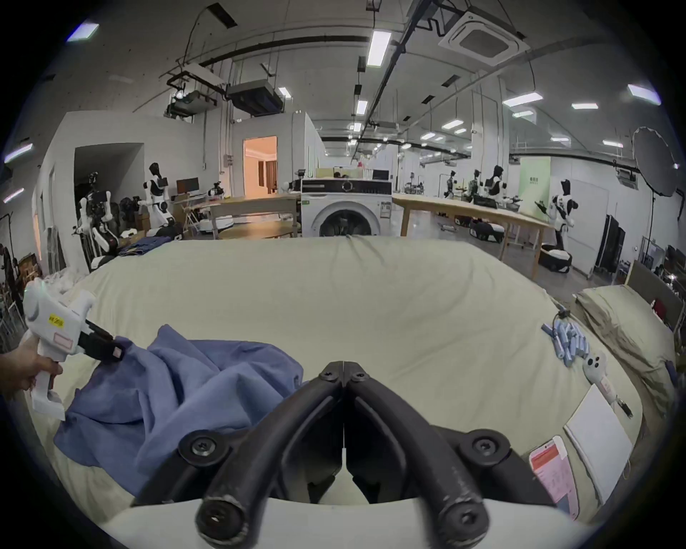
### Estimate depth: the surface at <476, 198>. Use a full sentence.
In this image, the depth of the surface at <476, 198> is roughly 1.66 metres.

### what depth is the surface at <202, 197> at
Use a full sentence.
The z-distance from the camera to the surface at <202, 197> is 3.93 metres.

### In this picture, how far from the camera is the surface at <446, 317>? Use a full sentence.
The estimated depth of the surface at <446, 317> from the camera is 0.37 metres.

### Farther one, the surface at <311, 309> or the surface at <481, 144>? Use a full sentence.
Depth comparison of the surface at <311, 309> and the surface at <481, 144>: the farther is the surface at <481, 144>.

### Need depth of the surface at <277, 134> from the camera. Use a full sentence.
Relative to the camera, the surface at <277, 134> sits at a depth of 4.93 metres.

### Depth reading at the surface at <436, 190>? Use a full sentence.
From where the picture was taken, the surface at <436, 190> is about 6.54 metres away.

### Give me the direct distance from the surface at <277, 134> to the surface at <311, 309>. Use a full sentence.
The Euclidean distance from the surface at <277, 134> to the surface at <311, 309> measures 6.50 metres.

